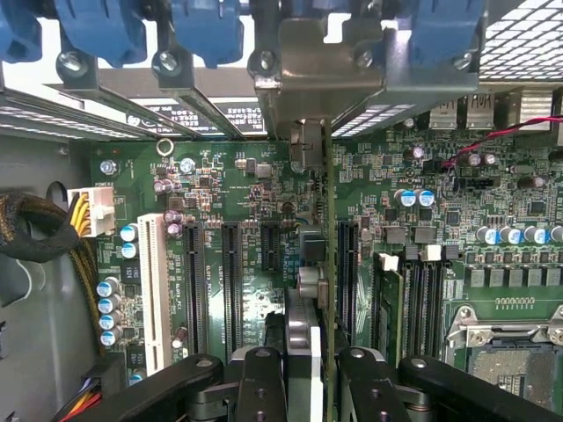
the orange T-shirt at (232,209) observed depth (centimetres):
no orange T-shirt visible
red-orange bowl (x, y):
not in view
